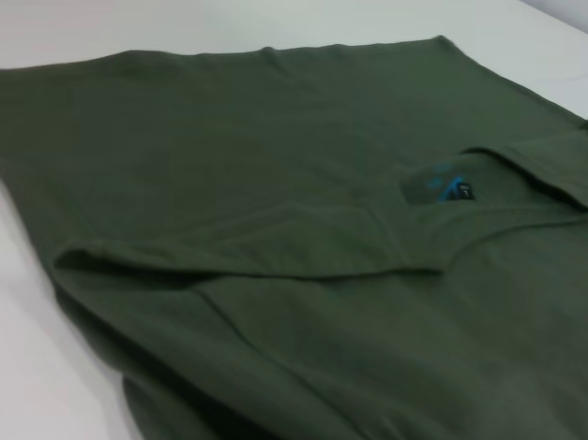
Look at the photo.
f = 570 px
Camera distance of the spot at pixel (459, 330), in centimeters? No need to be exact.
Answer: ~30 cm
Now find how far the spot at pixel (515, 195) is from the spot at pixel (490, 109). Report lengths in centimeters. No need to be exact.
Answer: ~15 cm
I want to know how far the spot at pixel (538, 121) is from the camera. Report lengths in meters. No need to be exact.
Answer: ~0.54 m
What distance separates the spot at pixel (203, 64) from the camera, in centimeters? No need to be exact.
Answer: ~49 cm
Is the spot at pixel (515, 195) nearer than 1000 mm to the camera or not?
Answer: yes
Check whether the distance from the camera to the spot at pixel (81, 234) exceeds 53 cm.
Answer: no
